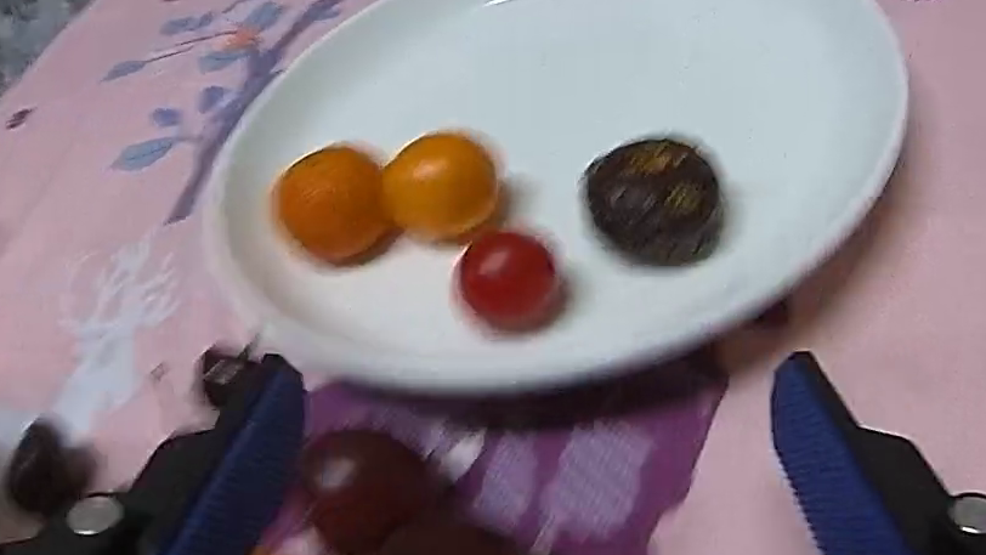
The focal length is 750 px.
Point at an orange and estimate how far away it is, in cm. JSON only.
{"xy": [445, 188], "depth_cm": 23.6}
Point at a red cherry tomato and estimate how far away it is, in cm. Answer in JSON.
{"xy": [505, 276], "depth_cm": 20.4}
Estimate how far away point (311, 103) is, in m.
0.325
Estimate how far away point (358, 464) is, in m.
0.166
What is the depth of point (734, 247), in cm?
21.9
